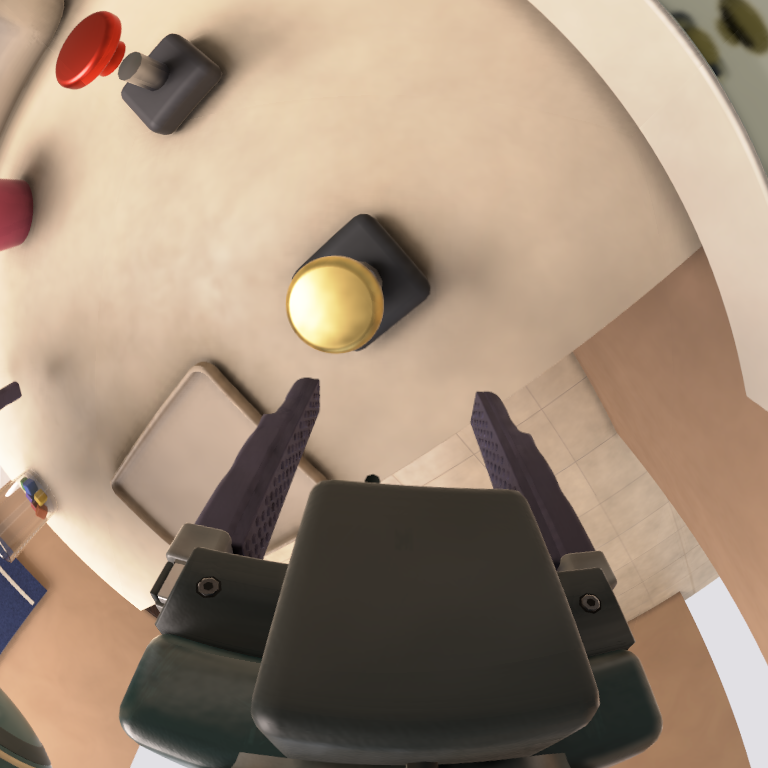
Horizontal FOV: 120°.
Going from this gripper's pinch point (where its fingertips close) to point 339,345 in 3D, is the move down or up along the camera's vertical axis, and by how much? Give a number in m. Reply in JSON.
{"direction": "up", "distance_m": 0.023}

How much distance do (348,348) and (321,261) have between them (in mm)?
36

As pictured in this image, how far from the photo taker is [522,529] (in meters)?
0.042

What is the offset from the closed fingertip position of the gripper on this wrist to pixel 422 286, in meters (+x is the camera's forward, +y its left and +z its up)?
(0.026, -0.015, 0.061)

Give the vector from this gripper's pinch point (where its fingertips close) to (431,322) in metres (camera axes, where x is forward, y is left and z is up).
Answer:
(0.054, -0.023, 0.046)

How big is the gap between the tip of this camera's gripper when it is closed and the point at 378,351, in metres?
0.072

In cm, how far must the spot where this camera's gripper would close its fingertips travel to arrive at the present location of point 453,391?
8.1

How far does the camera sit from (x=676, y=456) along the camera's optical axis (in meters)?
0.566

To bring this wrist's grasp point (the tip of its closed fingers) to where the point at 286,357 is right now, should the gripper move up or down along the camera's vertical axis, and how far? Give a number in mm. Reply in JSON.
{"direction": "up", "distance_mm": 26}

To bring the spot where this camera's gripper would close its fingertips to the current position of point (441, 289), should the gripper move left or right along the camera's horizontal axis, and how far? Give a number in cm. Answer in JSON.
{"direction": "right", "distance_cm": 2.9}

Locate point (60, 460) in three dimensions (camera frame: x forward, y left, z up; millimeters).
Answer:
(324, 401, -95)

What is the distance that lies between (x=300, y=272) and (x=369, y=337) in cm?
3.8

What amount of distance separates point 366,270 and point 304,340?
3.8 cm

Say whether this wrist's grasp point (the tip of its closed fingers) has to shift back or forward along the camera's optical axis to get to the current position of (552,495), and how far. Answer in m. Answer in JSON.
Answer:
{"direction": "back", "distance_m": 0.073}

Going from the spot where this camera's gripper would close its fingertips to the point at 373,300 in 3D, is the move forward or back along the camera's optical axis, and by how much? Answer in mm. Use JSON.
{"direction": "back", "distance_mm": 31}

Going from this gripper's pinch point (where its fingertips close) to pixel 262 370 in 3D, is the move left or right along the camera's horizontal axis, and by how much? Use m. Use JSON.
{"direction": "left", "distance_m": 0.091}

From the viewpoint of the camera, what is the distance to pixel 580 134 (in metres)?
0.165

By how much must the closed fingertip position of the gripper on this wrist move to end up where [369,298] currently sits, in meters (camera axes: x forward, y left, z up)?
(-0.031, 0.011, 0.040)

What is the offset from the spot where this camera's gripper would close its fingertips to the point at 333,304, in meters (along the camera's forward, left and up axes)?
(-0.029, 0.026, 0.039)

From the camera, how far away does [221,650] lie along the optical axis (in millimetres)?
41
